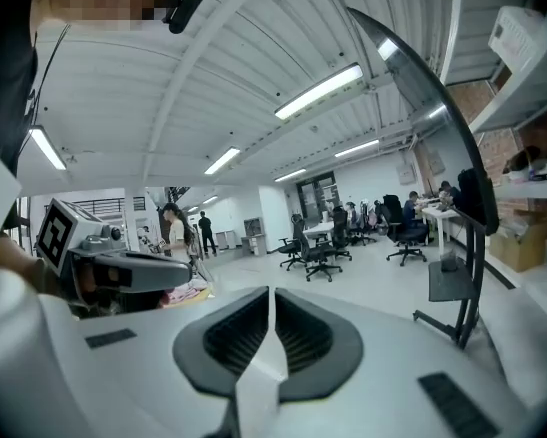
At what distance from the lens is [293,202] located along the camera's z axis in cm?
510.3

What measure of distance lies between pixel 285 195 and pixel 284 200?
0.20m

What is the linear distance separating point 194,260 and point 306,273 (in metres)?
1.92

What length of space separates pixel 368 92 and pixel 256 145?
2297 millimetres

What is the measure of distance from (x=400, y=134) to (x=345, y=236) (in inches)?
141.76

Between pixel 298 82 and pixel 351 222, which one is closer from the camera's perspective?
pixel 298 82

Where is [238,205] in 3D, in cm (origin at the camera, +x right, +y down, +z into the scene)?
(-120.6, -46.3, 508.8)

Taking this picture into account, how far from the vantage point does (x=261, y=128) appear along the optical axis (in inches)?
102.83

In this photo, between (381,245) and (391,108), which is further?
(381,245)

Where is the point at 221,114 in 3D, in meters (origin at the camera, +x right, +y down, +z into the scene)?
(-0.812, -1.638, 2.004)

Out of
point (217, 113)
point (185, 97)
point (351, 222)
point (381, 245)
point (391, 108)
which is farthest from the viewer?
point (351, 222)

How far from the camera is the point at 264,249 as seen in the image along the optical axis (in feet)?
15.91

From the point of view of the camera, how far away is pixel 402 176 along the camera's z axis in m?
4.02

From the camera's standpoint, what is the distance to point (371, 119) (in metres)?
2.71

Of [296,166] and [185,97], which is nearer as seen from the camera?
[185,97]

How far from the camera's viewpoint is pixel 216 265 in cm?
439.4

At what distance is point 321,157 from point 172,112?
3.82 meters

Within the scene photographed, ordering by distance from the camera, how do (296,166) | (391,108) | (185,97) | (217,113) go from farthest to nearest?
(296,166) → (391,108) → (217,113) → (185,97)

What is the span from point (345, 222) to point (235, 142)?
9.170ft

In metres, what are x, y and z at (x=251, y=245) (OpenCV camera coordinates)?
(-0.726, 0.876, 4.898)

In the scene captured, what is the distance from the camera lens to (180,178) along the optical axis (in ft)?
12.12

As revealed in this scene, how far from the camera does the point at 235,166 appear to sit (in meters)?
3.52

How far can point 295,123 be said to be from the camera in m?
2.43
